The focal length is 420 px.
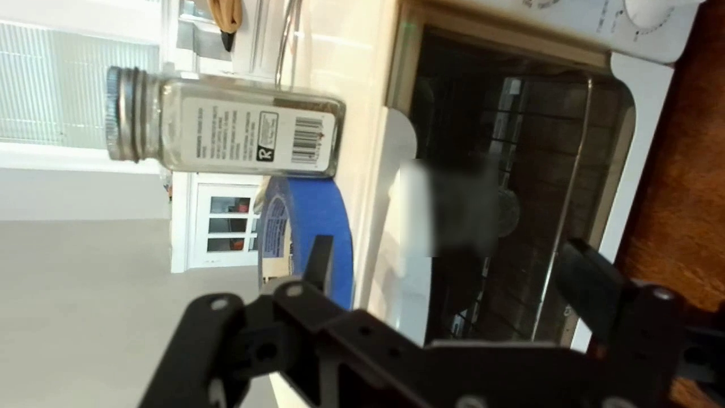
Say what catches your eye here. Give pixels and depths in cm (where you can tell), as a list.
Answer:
- wire rack [566, 192]
- metal lid [122, 114]: 17.4 cm

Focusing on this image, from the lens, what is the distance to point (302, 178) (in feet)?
0.711

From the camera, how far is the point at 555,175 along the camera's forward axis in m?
0.302

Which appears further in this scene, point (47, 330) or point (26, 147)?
point (26, 147)

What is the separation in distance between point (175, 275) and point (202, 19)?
1183 millimetres

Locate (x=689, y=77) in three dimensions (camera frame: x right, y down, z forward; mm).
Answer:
(194, -77, 250)

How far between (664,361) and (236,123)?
0.173 m

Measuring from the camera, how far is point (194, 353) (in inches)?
3.54

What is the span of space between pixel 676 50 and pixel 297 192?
223 millimetres

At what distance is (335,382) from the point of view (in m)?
0.098

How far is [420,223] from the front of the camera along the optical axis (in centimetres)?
17.1

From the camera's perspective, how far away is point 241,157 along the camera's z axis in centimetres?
19.5

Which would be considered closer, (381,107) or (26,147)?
(381,107)

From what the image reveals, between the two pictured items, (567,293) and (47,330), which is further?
(47,330)

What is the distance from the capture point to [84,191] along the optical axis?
2085 mm

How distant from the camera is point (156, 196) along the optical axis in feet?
7.355

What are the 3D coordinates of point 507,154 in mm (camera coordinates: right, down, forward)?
(117, -42, 342)

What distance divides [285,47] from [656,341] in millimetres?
288
